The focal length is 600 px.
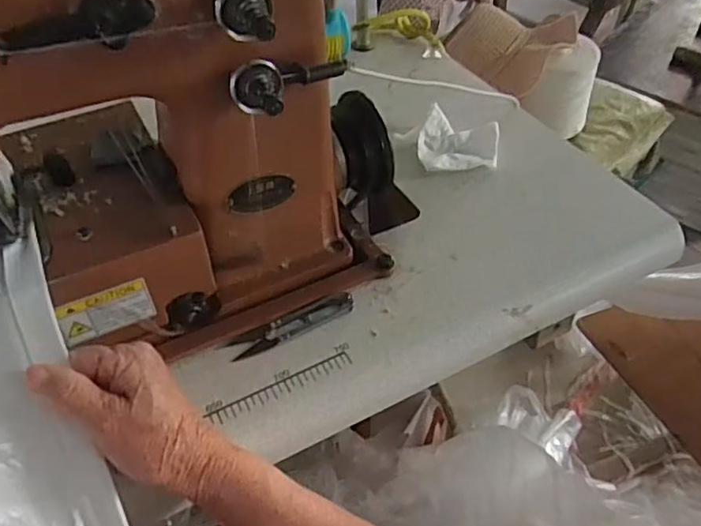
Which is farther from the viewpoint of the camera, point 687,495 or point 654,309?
point 687,495

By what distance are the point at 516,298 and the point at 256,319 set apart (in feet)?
0.70

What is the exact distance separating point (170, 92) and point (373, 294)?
0.22 m

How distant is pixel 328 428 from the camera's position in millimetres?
438

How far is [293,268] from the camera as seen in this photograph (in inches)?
19.41

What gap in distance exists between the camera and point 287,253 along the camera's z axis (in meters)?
0.49

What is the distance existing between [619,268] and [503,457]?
360mm

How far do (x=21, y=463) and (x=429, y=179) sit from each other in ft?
1.37

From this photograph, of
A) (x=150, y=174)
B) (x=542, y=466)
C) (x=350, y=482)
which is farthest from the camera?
(x=350, y=482)

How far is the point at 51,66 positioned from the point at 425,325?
304mm

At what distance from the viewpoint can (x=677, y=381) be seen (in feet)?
2.21

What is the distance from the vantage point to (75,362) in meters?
0.36

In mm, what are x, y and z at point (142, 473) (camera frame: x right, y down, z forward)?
(-118, 119, 342)

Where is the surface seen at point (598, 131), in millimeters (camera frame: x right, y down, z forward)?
(479, -254, 1144)

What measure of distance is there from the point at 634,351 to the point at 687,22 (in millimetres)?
1477

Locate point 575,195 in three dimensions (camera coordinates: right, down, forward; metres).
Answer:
(0.216, -0.065, 0.571)

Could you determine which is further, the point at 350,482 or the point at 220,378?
the point at 350,482

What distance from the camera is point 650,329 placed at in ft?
2.41

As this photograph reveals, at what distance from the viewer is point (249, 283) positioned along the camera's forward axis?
483 mm

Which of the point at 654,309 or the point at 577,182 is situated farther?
the point at 654,309

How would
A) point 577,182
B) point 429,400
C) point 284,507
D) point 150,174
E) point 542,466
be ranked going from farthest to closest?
point 429,400
point 542,466
point 577,182
point 150,174
point 284,507

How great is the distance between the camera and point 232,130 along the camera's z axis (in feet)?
1.28

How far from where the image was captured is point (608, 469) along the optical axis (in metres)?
1.07
